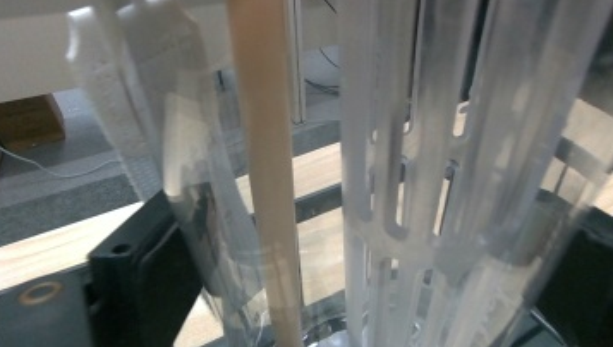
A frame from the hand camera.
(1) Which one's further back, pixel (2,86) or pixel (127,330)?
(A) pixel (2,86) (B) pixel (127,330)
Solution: (A) pixel (2,86)
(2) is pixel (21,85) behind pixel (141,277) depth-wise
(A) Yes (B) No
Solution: (A) Yes
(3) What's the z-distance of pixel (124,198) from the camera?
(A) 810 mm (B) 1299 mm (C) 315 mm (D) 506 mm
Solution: (B) 1299 mm
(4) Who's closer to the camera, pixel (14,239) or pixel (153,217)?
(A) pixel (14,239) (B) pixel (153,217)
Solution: (B) pixel (153,217)
